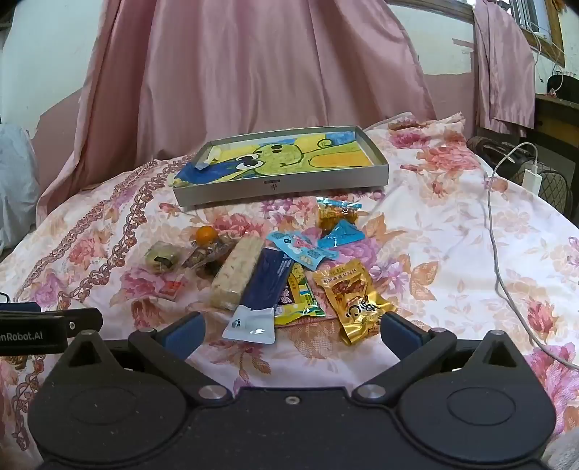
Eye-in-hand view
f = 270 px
<question>Which one is closer up, the yellow pack at (298, 298) or the tray at (278, 184)? Reply in plain English.</question>
<answer>Closer: the yellow pack</answer>
<question>Report the point-to-point distance between the gold pack at (356, 300) and the yellow pack at (298, 298). Reply in plain English.</question>
<answer>Roughly 6.0 centimetres.</answer>
<question>Depth reading at the navy pack at (263, 289)? Reply in plain English.</question>
<answer>Looks like 27.1 centimetres.</answer>
<question>Determine whether the spot at (216, 222) is positioned at a distance of less than 30 centimetres from the camera. Reply YES or NO.</question>
<answer>NO</answer>
<question>For my depth test, please say which of the gold pack at (356, 300) and the spot at (103, 132) is the farther object. Reply in plain English.</question>
<answer>My answer is the spot at (103, 132).</answer>
<question>What's the depth of the spot at (220, 216) in this frame? Reply in plain English.</question>
<answer>Roughly 43.3 centimetres from the viewpoint.</answer>
<question>Please verify whether the lens is less than 50 centimetres from the spot at (129, 125). Reply YES or NO.</question>
<answer>NO</answer>
<question>What is the true 3D distance from the navy pack at (263, 289) to the tray at (278, 184)? Reply in plain English.</question>
<answer>Roughly 19.1 centimetres in a straight line.</answer>
